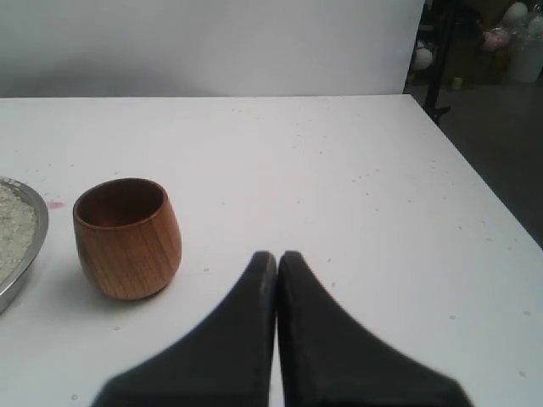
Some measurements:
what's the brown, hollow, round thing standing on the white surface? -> it's a brown cup that looks like wood.
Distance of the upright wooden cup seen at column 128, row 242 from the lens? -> 11.6 inches
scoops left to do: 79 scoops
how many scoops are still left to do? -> 79 scoops
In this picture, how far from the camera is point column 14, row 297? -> 13.1 inches
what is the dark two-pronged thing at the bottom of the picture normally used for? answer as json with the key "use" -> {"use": "grabbing and holding things"}
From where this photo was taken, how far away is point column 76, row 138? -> 22.0 inches
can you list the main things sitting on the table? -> a brown cup and a metal dish of pale grains
